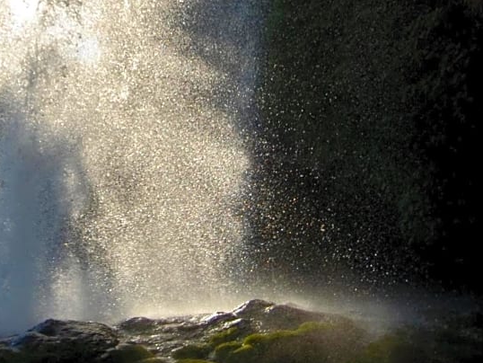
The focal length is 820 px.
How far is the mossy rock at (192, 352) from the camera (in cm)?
584.0
